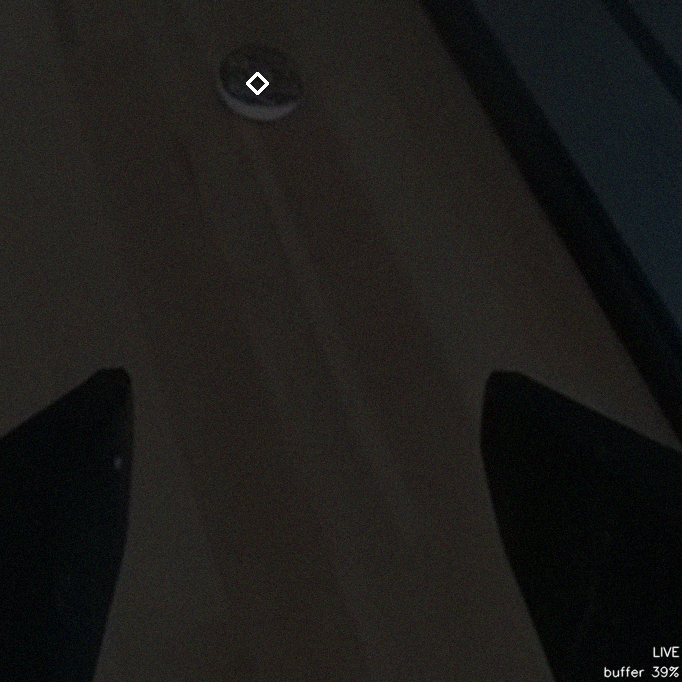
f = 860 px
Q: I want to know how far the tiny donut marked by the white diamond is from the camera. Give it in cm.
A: 49.0 cm.
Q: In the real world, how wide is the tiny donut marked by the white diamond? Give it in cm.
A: 5.2 cm.
